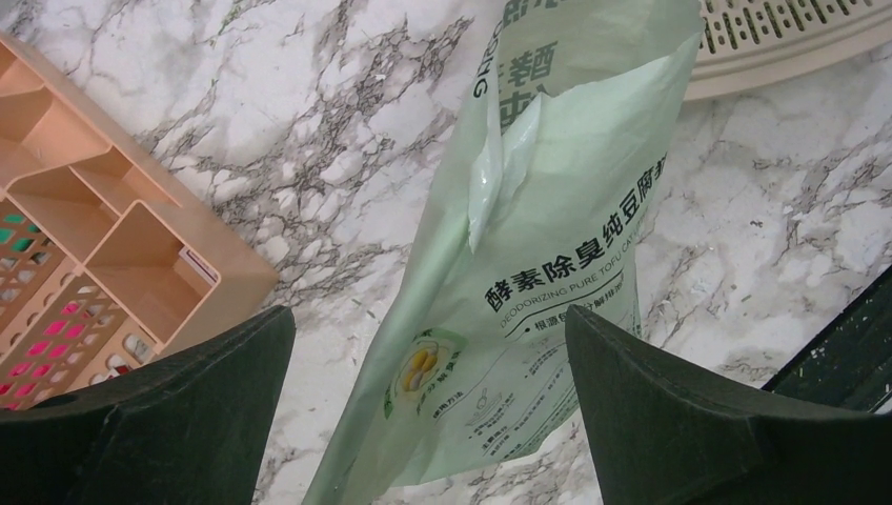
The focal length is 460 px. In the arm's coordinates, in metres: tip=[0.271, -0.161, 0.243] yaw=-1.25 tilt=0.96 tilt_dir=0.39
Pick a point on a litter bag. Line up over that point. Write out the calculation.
Litter bag: pixel (549, 173)
Where the gripper would land: (427, 315)
Gap right in the image ≈ 0.041 m
Gap up in the image ≈ 0.048 m
Image right, in the arm's axes = (cos(yaw), sin(yaw)) = (cos(-1.25), sin(-1.25)) = (0.315, -0.949)
Image up, in the arm's axes = (-sin(yaw), cos(yaw)) = (0.949, 0.315)
Move = gap right · image right + gap up · image up = 0.041 · (0.315, -0.949) + 0.048 · (0.949, 0.315) = (0.058, -0.024) m
Goal = tip + move = (0.271, -0.161) + (0.058, -0.024) = (0.329, -0.185) m
Distance to move = √(0.058² + (-0.024)²) = 0.063 m
Lined up before the move (within 0.02 m)? 0.063 ≥ 0.02, so no
